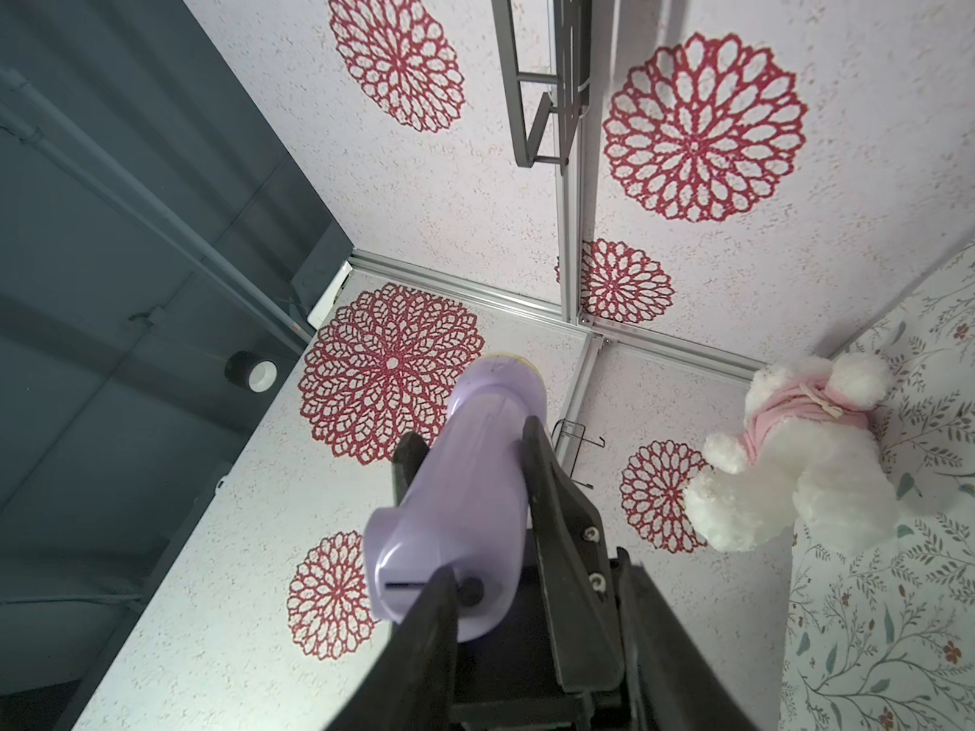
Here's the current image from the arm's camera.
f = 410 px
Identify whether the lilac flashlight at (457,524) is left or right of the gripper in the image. left
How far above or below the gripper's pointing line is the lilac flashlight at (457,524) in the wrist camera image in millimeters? up 15 millimetres
